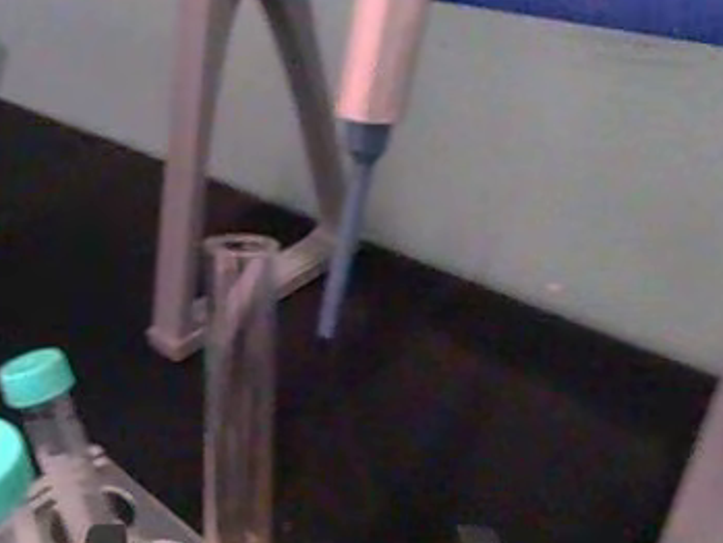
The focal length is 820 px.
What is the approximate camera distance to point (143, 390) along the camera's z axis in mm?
428

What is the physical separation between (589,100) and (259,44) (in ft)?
0.78

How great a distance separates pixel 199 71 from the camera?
39.0 centimetres

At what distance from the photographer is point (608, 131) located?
1.419ft

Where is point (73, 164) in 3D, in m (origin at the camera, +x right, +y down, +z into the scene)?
(-0.245, -0.091, 0.674)

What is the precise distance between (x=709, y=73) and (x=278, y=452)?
26.4 cm

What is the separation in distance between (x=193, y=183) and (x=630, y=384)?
247mm

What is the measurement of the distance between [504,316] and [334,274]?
0.17 meters

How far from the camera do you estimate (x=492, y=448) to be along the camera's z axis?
1.298ft

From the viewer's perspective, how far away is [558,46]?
0.43m

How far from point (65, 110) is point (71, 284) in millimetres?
304

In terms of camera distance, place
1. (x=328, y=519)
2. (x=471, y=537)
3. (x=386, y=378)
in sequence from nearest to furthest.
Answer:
(x=471, y=537)
(x=328, y=519)
(x=386, y=378)

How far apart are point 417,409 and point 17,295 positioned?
0.880 ft

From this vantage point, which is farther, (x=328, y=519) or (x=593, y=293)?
(x=593, y=293)

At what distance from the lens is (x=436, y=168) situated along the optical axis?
50.9 cm

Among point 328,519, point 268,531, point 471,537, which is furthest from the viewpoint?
point 328,519

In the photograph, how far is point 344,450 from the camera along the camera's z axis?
394 millimetres

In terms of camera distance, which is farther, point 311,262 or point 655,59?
point 311,262

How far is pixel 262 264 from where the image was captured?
0.614 ft

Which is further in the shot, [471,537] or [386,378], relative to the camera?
[386,378]

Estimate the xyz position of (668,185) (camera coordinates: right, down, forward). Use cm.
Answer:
(15.0, -4.2, 42.6)

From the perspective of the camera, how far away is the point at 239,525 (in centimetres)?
20.7

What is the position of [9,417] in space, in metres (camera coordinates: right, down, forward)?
(-0.183, 0.076, 0.405)
